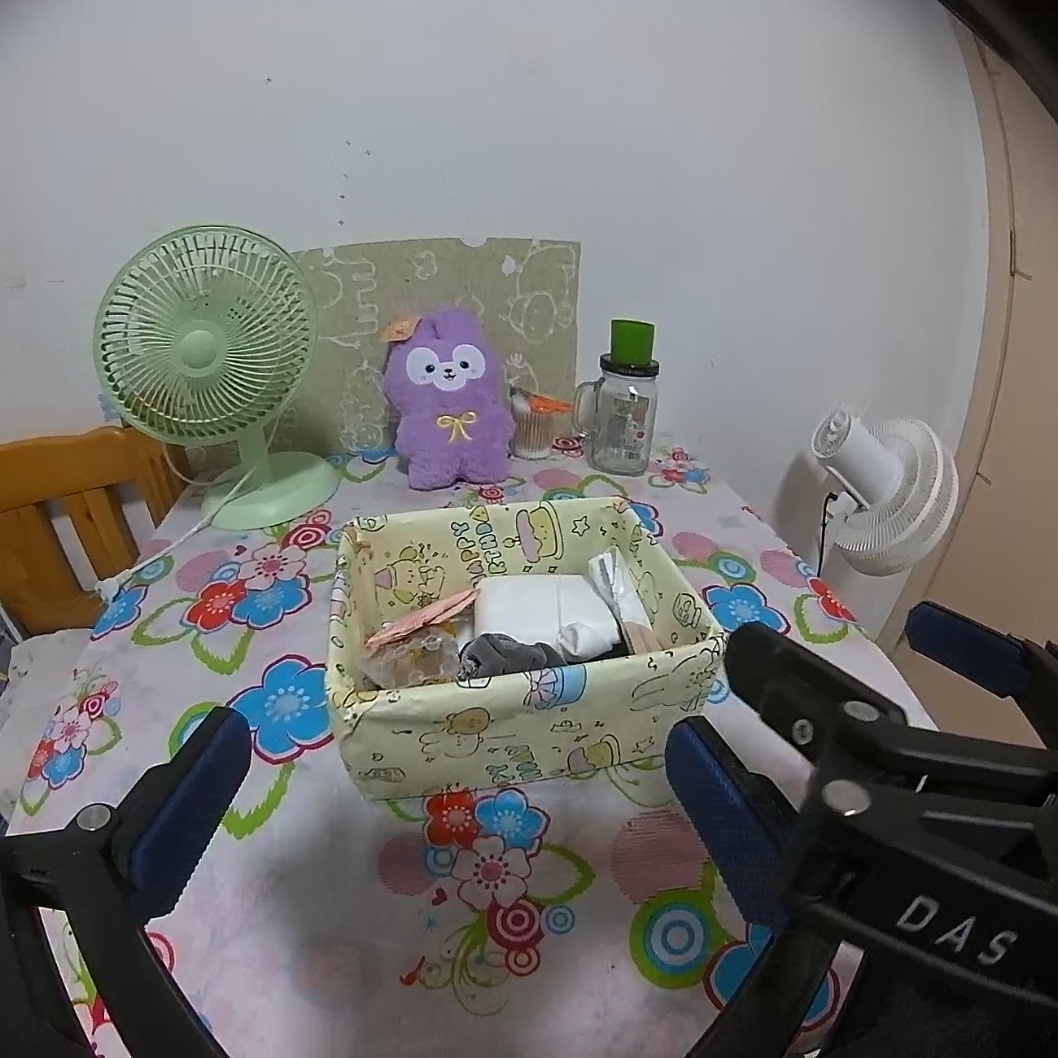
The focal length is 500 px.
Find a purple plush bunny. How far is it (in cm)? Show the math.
Pixel: (442, 387)
Opposite edges: (397, 410), (501, 389)
Span in pixels = √((501 - 397)² + (410 - 389)²) = 106 px
True span ≈ 12.3 cm
Distance = focal length · true span / span in pixels = 500 · 12.3 / 106 = 58.0 cm
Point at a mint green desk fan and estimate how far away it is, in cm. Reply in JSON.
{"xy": [207, 325], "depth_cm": 35.0}
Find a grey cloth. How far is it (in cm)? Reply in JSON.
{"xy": [491, 655], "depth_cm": 24.2}
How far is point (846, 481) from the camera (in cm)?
60.0
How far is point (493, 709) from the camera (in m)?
0.211
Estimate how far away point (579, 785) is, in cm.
26.5
